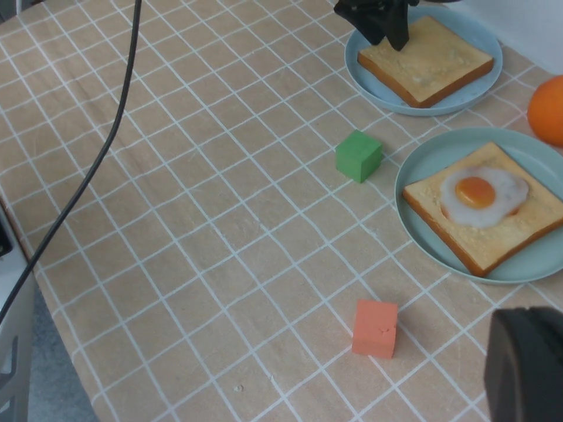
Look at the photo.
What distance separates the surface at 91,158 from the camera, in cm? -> 63.0 cm
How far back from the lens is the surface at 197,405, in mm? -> 448 mm
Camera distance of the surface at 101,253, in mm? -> 551 mm
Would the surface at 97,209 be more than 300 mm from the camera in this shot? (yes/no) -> yes
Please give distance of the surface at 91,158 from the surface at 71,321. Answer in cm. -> 20.5 cm
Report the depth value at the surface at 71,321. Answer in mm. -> 509 mm
